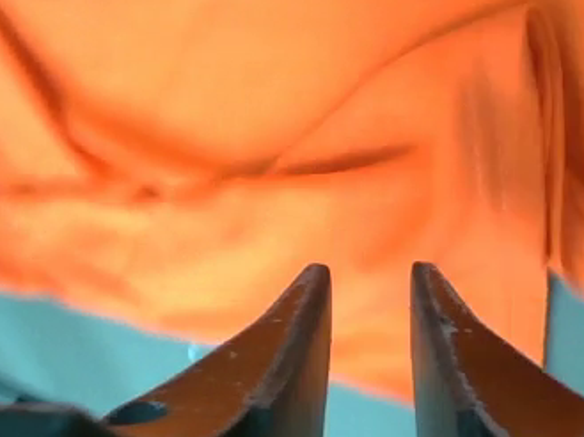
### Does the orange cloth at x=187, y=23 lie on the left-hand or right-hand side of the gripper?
left

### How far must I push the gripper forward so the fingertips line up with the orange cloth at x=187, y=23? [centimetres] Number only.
11.7

